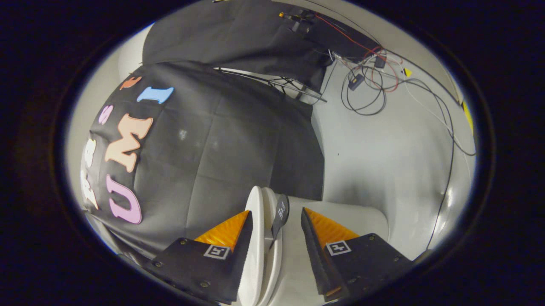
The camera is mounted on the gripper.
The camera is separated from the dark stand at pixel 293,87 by 38 inches.
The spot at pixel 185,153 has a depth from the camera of 23 inches.
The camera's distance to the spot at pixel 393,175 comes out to 13 inches.
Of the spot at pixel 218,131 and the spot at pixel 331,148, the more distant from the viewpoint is the spot at pixel 331,148.
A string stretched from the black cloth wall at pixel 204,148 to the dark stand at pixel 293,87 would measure 33 inches.
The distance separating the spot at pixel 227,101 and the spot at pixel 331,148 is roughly 27 inches.
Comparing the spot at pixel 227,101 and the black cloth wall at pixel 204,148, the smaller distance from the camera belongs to the black cloth wall at pixel 204,148.
